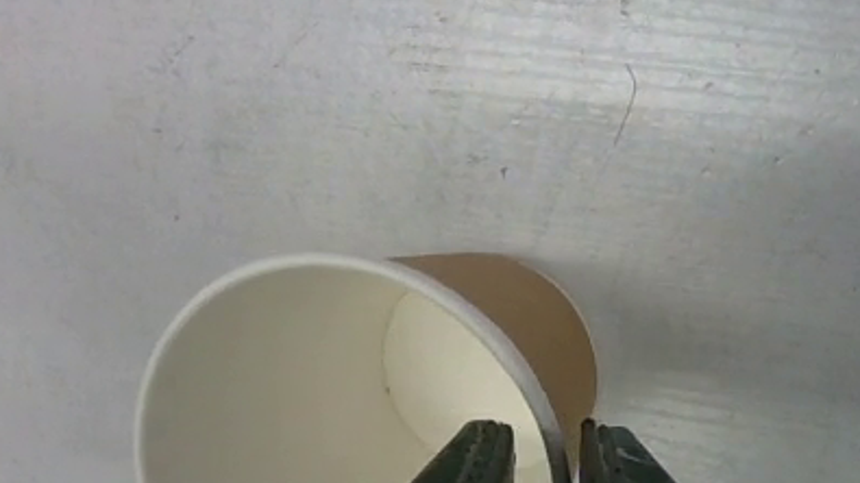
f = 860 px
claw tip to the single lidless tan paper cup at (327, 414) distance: 81 millimetres.
